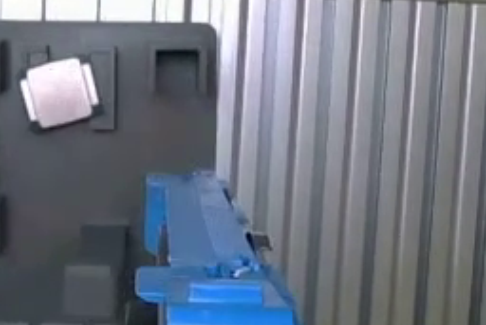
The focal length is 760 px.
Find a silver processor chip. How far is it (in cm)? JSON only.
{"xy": [57, 88], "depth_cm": 51.9}
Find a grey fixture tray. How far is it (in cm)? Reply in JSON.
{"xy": [37, 211], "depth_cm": 53.0}
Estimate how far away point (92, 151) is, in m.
0.532
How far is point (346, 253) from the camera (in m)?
0.543
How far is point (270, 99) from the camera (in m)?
0.544
